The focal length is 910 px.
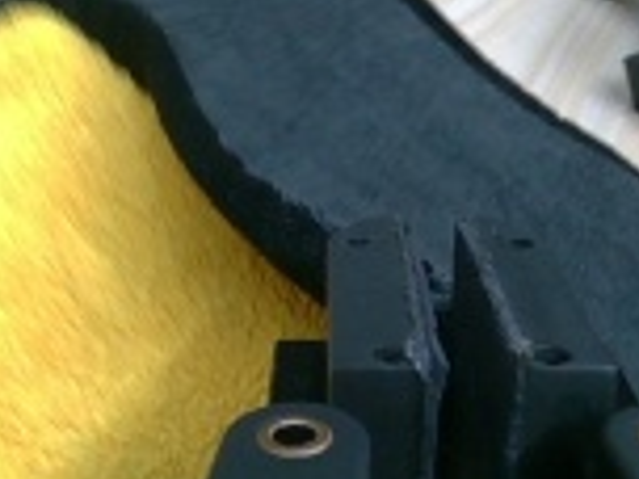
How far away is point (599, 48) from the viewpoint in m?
0.348

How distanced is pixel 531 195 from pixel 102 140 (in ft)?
0.394

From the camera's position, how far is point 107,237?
0.191 metres

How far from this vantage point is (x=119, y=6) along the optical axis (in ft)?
0.769

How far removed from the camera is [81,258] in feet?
0.610

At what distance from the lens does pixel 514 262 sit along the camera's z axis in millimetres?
97

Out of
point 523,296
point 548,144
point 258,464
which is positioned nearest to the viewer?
point 258,464

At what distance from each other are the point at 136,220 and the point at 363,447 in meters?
0.133

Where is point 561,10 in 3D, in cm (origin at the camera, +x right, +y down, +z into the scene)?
(9.7, -9.2, 35.9)

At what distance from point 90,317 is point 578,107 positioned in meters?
0.197

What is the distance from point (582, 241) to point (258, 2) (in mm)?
114

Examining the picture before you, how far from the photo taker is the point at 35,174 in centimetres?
19.5

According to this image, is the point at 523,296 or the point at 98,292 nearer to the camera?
the point at 523,296

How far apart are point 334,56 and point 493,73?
0.059 meters

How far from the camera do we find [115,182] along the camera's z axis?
20.0cm

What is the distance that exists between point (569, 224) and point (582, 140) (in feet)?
0.143

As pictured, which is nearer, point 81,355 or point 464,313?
point 464,313

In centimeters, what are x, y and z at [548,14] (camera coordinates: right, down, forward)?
(8.9, -8.8, 35.1)

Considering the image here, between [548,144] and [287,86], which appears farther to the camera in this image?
[548,144]

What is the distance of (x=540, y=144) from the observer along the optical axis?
0.274m

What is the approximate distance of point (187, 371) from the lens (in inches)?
6.99

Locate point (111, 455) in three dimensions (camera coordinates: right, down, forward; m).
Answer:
(-0.037, 0.038, 0.162)

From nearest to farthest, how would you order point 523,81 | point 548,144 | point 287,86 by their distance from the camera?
point 287,86
point 548,144
point 523,81
